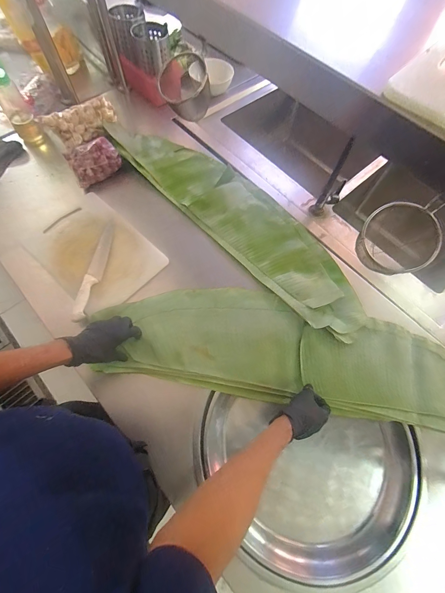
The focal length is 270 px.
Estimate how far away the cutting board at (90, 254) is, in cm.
73.1
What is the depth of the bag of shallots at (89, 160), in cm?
81.3
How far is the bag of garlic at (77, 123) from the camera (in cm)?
83.4
